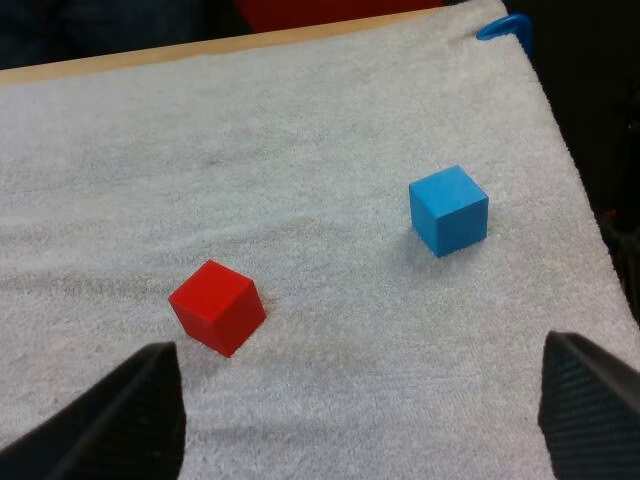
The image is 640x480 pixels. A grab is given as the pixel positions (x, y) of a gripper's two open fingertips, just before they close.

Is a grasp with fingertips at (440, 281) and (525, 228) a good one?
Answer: No

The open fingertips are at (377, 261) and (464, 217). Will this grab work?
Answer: No

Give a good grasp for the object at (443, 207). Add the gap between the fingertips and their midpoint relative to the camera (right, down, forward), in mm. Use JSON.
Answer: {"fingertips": [[405, 246], [494, 205]], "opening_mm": 68, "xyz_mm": [82, -16, 408]}

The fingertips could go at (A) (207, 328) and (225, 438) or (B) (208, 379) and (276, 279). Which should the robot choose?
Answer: B

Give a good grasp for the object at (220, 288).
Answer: [[171, 360], [264, 272]]

